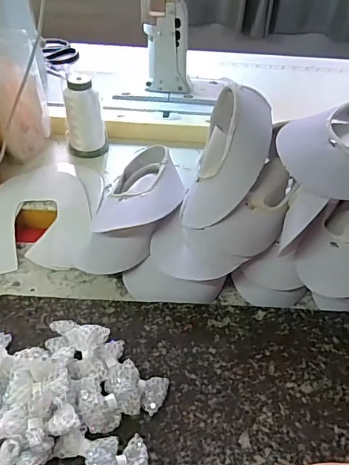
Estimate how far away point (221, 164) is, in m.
0.462
